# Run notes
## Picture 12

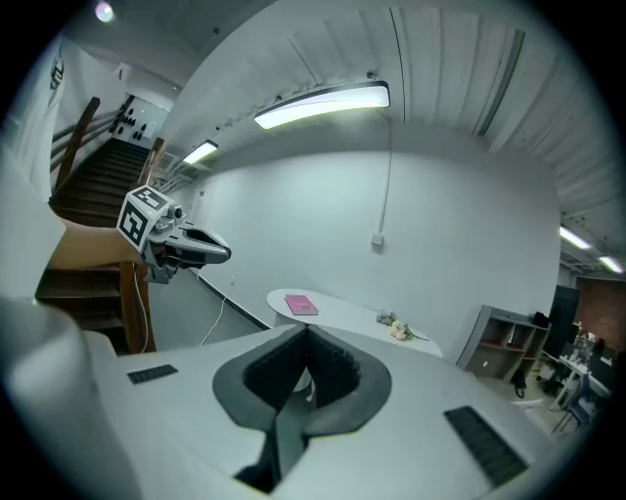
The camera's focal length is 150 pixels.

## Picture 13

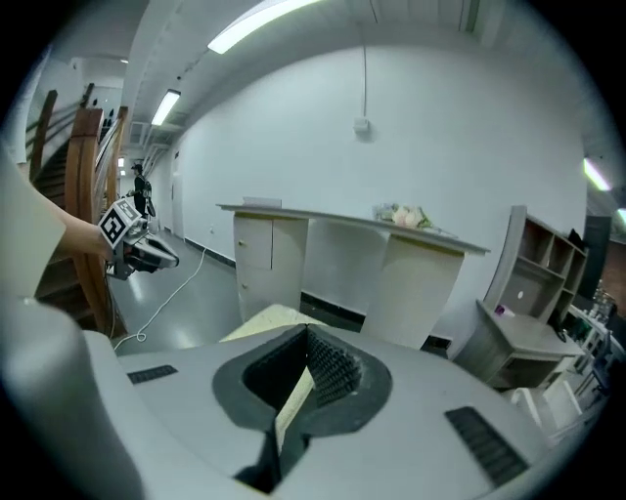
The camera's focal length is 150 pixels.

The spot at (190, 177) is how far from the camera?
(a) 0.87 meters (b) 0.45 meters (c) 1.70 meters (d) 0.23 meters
c

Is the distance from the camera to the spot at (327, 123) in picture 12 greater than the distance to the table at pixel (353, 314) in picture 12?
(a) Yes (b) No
a

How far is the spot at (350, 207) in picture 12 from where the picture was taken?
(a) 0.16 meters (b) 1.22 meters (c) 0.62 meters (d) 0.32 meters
b

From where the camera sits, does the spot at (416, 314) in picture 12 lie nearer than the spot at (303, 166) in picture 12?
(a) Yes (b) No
a

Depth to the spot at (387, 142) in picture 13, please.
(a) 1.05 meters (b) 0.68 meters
b

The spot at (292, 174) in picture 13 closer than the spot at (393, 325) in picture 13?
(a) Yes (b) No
b

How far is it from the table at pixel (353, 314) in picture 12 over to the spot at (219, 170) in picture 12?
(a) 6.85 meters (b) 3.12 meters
b

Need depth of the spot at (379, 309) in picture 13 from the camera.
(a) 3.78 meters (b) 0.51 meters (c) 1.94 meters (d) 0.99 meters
b

